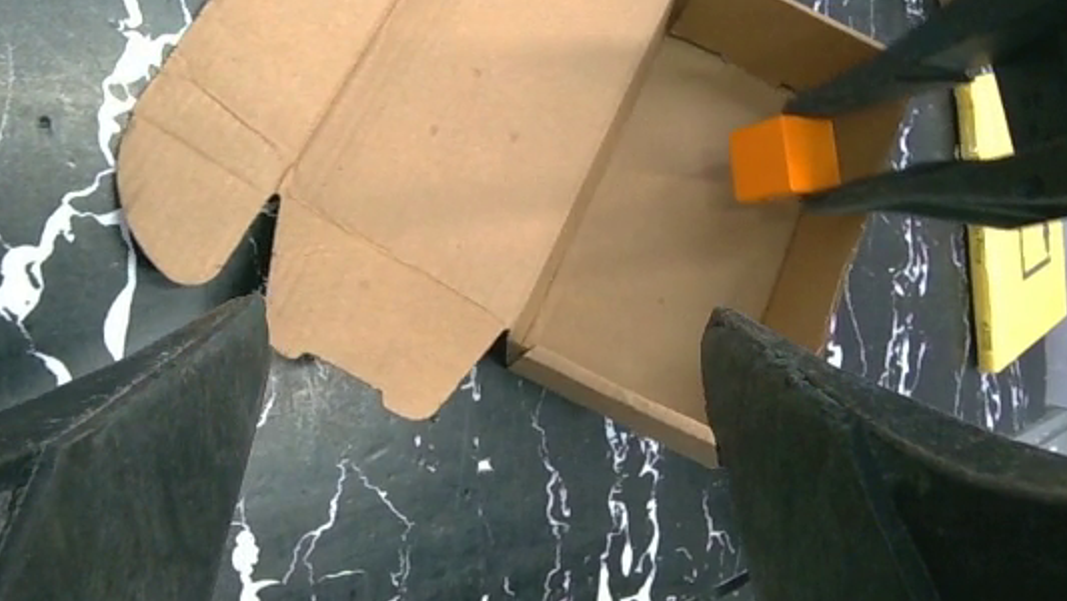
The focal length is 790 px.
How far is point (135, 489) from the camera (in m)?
0.094
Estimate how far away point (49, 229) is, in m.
0.220
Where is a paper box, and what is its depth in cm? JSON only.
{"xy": [461, 55], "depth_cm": 27.8}
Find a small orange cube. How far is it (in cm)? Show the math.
Position in the image: (781, 155)
Edge pixels: (731, 166), (835, 146)
Size in pixels = √((835 − 731)² + (166 − 146)²) = 106 px
Physical size ≈ 3.9 cm
Depth = focal length × physical size / size in pixels = 790 × 3.9 / 106 = 29.1 cm
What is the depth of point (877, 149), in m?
0.276
